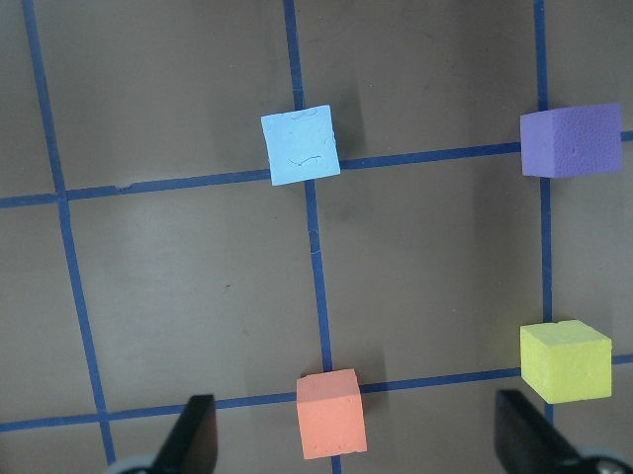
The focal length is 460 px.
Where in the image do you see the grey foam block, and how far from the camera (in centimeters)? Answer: The camera can't see the grey foam block from here.
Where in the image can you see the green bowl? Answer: No green bowl in view, so I can't say.
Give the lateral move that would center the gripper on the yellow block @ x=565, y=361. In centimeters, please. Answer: Something like 21.9 cm right.
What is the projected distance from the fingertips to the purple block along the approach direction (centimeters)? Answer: About 24.9 cm, forward only.
